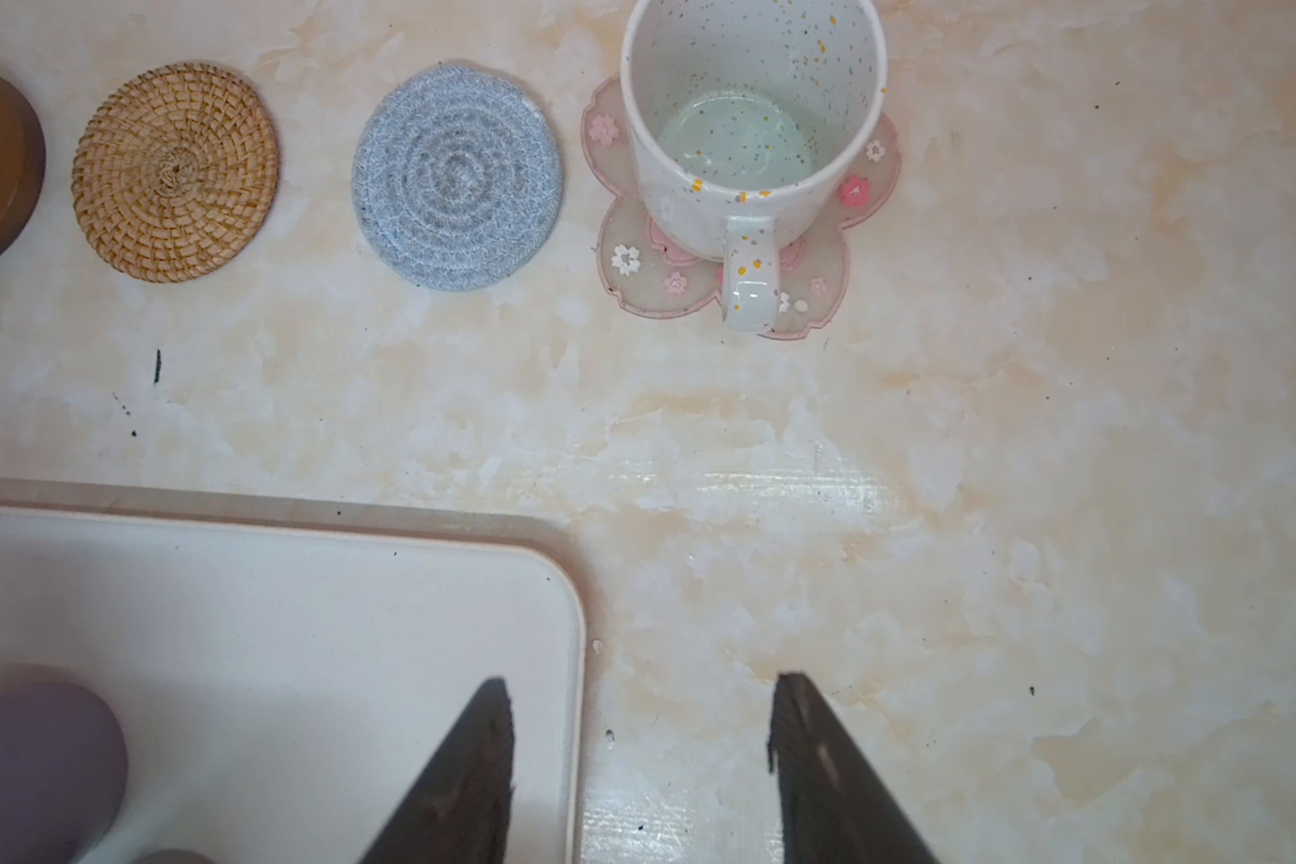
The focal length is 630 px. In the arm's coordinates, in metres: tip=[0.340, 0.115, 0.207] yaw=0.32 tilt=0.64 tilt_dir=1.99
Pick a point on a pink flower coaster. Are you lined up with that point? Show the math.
Pink flower coaster: pixel (661, 283)
Where the gripper would land if lowered straight down: (664, 549)
Offset right in the image ≈ -0.001 m
Offset up in the image ≈ 0.116 m
Image right, in the arm's axes = (cos(yaw), sin(yaw)) = (cos(0.32), sin(0.32)) = (0.949, 0.315)
Image up, in the arm's axes = (-sin(yaw), cos(yaw)) = (-0.315, 0.949)
Move = offset right × image right + offset up × image up = -0.001 × (0.949, 0.315) + 0.116 × (-0.315, 0.949) = (-0.037, 0.110) m
Target = tip + move = (0.340, 0.115) + (-0.037, 0.110) = (0.303, 0.225) m
Length of the move = √((-0.037)² + 0.110²) = 0.116 m
Lined up (within 0.02 m)? 0.116 ≥ 0.02, so no
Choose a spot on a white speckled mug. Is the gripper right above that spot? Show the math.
White speckled mug: pixel (754, 54)
Where the gripper would land if lowered straight down: (664, 549)
Offset right in the image ≈ 0.041 m
Offset up in the image ≈ 0.199 m
Image right, in the arm's axes = (cos(yaw), sin(yaw)) = (cos(0.32), sin(0.32)) = (0.949, 0.315)
Image up, in the arm's axes = (-sin(yaw), cos(yaw)) = (-0.315, 0.949)
Move = offset right × image right + offset up × image up = 0.041 × (0.949, 0.315) + 0.199 × (-0.315, 0.949) = (-0.024, 0.202) m
Target = tip + move = (0.340, 0.115) + (-0.024, 0.202) = (0.316, 0.317) m
Length of the move = √((-0.024)² + 0.202²) = 0.203 m
Lined up (within 0.02 m)? 0.203 ≥ 0.02, so no
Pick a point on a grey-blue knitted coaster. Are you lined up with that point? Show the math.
Grey-blue knitted coaster: pixel (455, 162)
Where the gripper would land if lowered straight down: (664, 549)
Offset right in the image ≈ -0.102 m
Offset up in the image ≈ 0.173 m
Image right, in the arm's axes = (cos(yaw), sin(yaw)) = (cos(0.32), sin(0.32)) = (0.949, 0.315)
Image up, in the arm's axes = (-sin(yaw), cos(yaw)) = (-0.315, 0.949)
Move = offset right × image right + offset up × image up = -0.102 × (0.949, 0.315) + 0.173 × (-0.315, 0.949) = (-0.151, 0.132) m
Target = tip + move = (0.340, 0.115) + (-0.151, 0.132) = (0.189, 0.247) m
Length of the move = √((-0.151)² + 0.132²) = 0.201 m
Lined up (within 0.02 m)? 0.201 ≥ 0.02, so no
